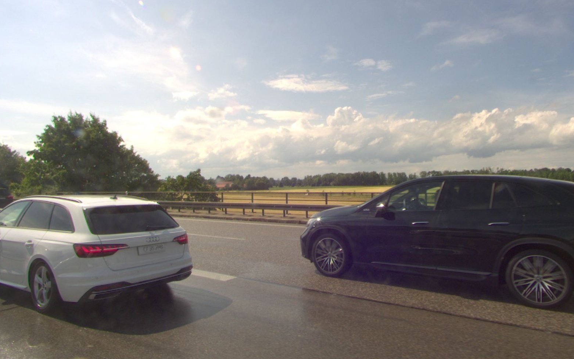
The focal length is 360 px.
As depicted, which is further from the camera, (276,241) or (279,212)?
(279,212)

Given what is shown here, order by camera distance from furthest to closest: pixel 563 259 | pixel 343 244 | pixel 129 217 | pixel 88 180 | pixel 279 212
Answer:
pixel 88 180, pixel 279 212, pixel 343 244, pixel 129 217, pixel 563 259

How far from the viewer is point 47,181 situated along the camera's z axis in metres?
42.2

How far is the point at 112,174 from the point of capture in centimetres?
3900

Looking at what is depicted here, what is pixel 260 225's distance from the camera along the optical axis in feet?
49.0

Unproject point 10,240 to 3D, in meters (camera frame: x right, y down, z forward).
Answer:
(-3.81, 0.80, 5.14)

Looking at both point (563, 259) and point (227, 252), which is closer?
point (563, 259)

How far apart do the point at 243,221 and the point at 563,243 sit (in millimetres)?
13665

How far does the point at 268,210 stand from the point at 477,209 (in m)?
15.0

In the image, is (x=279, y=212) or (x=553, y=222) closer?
(x=553, y=222)

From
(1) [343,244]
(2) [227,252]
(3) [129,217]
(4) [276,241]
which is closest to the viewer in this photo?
(3) [129,217]

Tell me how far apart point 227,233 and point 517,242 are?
9.40 metres

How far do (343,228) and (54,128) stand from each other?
3941 centimetres

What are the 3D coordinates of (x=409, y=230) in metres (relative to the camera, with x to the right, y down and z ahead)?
(1.85, 0.74, 5.32)

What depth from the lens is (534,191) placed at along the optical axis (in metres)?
4.56

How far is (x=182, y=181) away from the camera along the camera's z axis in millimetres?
37640

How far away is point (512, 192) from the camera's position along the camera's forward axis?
4.74 m

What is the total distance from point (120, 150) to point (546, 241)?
3984cm

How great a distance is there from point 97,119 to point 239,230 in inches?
1264

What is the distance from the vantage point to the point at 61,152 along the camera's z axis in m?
36.1

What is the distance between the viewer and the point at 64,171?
131ft

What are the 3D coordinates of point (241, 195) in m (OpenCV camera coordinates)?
(-2.52, 0.90, 20.51)

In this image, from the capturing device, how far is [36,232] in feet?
16.1
